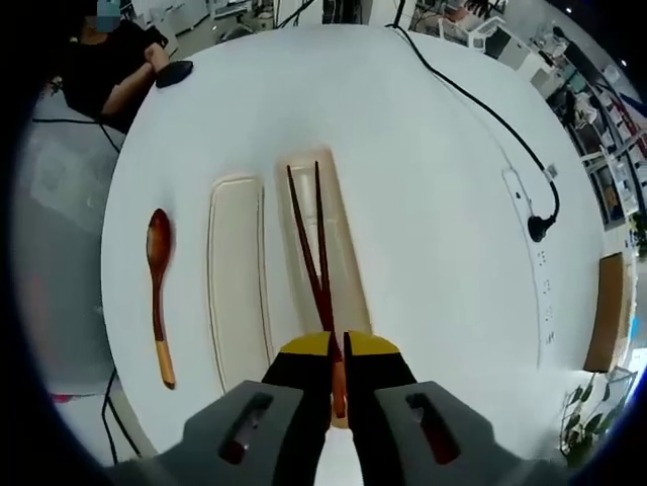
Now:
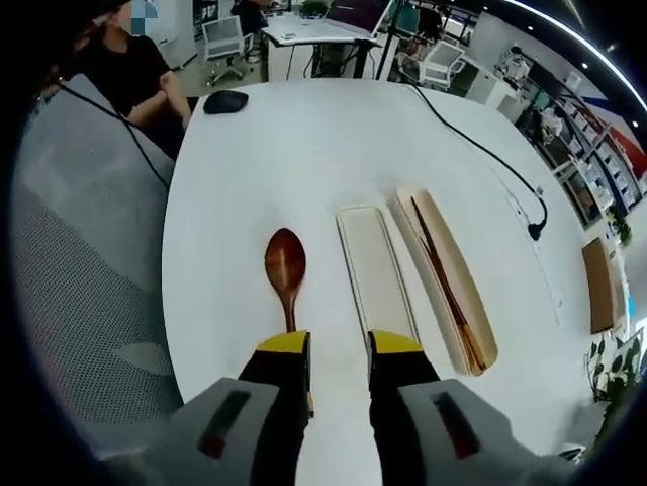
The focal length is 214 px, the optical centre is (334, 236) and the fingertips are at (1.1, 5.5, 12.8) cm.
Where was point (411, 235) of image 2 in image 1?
[290, 211]
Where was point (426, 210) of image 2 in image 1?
[324, 178]
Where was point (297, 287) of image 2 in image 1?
[163, 271]
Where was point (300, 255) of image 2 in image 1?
[166, 238]
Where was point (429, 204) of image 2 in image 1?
[330, 169]
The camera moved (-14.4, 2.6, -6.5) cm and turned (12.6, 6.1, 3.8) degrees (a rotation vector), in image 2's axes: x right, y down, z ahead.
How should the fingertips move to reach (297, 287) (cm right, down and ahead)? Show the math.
Match in image 1: (163, 271)
Lens distortion: too large to triangulate
Estimated depth ≈ 19.3 cm
Right of the camera = (x − centre x) × depth / focal length = (297 − 334) × 19.3 / 214 = -3.3 cm
Down from the camera = (y − centre y) × depth / focal length = (287 − 236) × 19.3 / 214 = 4.6 cm
From the fingertips = (right, down, depth) − fingertips = (-3.3, 4.6, 19.3) − (1.1, 5.5, 12.8) = (-4.4, -0.9, 6.5) cm
Would the fingertips close on that exact spot? no
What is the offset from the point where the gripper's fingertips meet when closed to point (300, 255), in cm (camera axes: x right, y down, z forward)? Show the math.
Match in image 1: (166, 238)
Lens distortion: too large to triangulate
Estimated depth ≈ 20.3 cm
Right of the camera = (x − centre x) × depth / focal length = (300 − 334) × 20.3 / 214 = -3.2 cm
Down from the camera = (y − centre y) × depth / focal length = (255 − 236) × 20.3 / 214 = 1.8 cm
From the fingertips = (right, down, depth) − fingertips = (-3.2, 1.8, 20.3) − (1.1, 5.5, 12.8) = (-4.3, -3.7, 7.5) cm
Would the fingertips close on that exact spot? no
